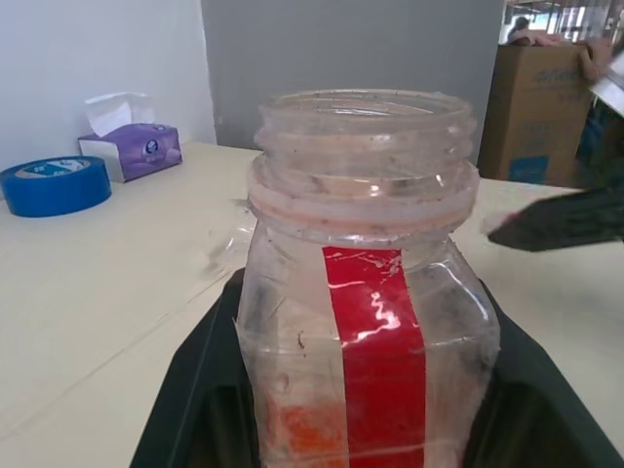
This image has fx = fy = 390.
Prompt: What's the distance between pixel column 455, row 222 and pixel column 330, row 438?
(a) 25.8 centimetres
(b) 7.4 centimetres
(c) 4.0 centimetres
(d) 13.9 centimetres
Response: c

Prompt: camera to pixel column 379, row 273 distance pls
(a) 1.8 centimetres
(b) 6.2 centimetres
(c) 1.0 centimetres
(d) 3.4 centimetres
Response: b

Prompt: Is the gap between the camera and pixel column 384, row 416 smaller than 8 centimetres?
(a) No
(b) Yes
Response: b

